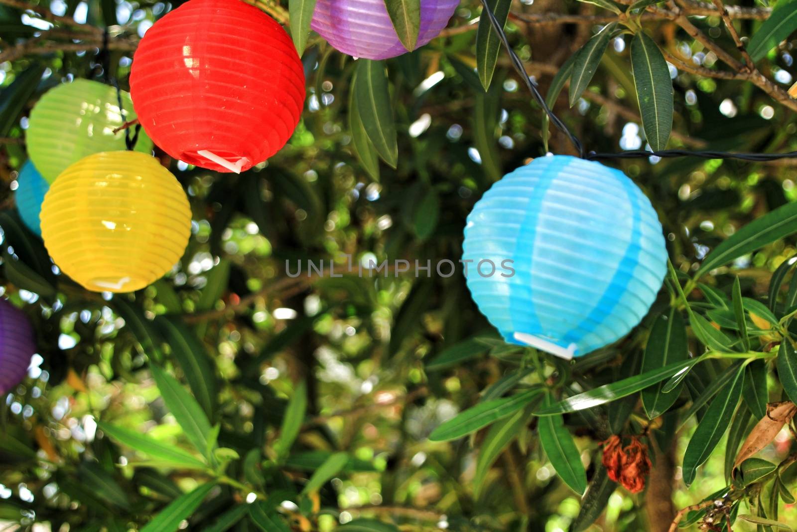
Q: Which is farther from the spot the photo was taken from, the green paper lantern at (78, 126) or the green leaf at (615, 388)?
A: It would be the green paper lantern.
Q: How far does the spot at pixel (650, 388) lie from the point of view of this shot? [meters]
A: 0.640 meters.
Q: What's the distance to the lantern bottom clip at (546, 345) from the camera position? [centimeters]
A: Looks like 59.5 centimeters.
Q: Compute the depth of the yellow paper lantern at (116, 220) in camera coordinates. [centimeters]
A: That's 64.9 centimeters.
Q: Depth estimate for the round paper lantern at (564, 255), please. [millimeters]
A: Around 564 millimeters.
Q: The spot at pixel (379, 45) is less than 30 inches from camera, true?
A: Yes
